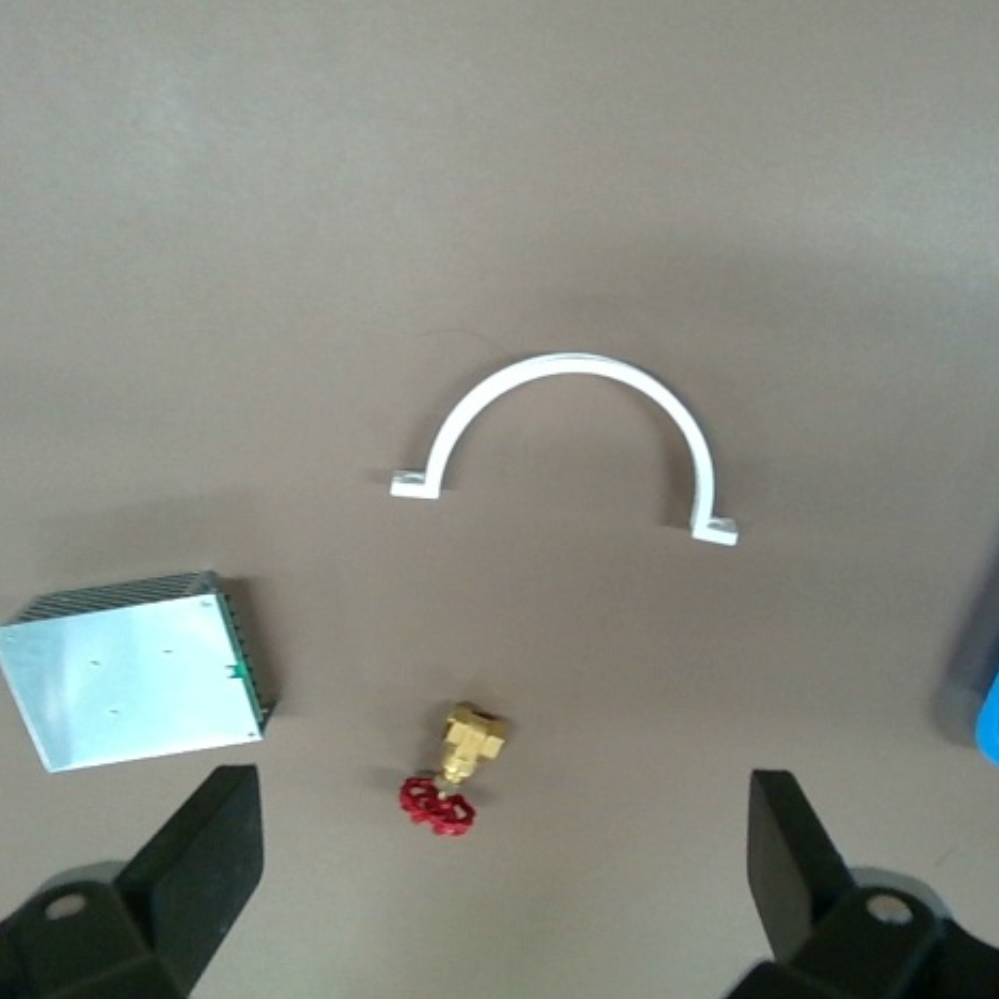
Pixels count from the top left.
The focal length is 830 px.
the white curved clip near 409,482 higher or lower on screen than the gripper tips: Higher.
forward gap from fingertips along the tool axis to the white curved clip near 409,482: 29.9 centimetres.
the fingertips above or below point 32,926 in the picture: Above.
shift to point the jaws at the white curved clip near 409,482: Left by 7.1 centimetres and up by 4.7 centimetres.
